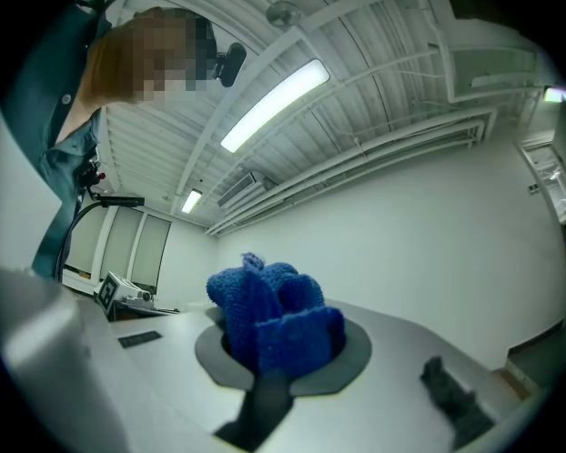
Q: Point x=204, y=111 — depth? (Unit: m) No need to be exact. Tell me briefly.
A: Seen from the camera, point x=204, y=111 lies at a depth of 1.2 meters.
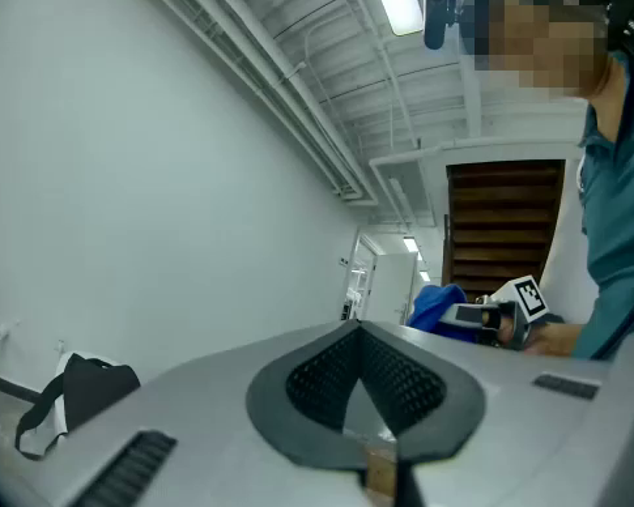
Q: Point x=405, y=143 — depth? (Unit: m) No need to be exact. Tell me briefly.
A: Seen from the camera, point x=405, y=143 lies at a depth of 1.8 meters.
